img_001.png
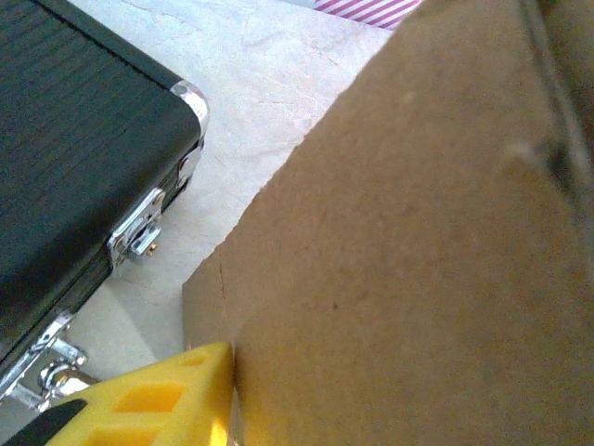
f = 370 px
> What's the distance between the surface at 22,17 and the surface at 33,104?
Close to 0.035 m.
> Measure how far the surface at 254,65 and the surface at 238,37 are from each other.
Estimated: 0.026 m.
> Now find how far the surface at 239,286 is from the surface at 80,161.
Around 0.059 m, point to point.
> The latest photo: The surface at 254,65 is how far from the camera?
It's roughly 0.242 m from the lens.
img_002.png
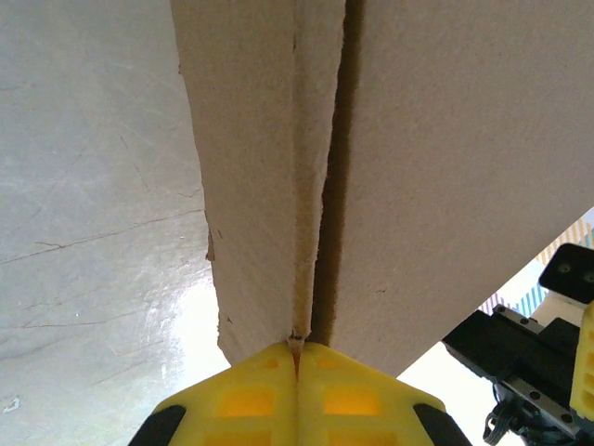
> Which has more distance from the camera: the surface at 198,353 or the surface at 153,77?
The surface at 198,353, by depth.
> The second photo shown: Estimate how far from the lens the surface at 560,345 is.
I'd estimate 0.243 m.
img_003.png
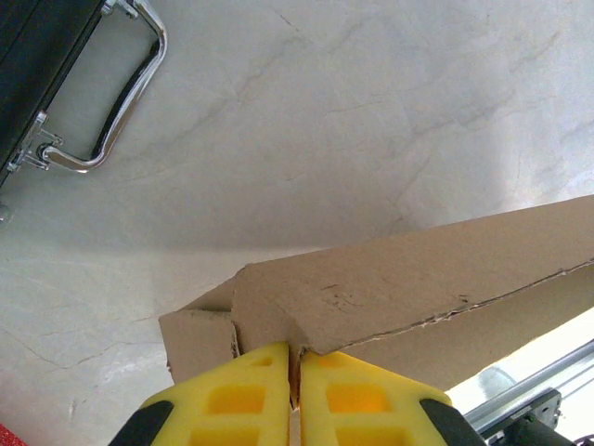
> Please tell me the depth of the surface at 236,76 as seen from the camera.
Depth: 0.255 m.
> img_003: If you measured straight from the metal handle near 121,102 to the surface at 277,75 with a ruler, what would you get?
It's about 0.112 m.
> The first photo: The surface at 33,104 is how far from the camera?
I'd say 0.106 m.
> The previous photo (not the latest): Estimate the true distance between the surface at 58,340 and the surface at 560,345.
It's about 0.296 m.
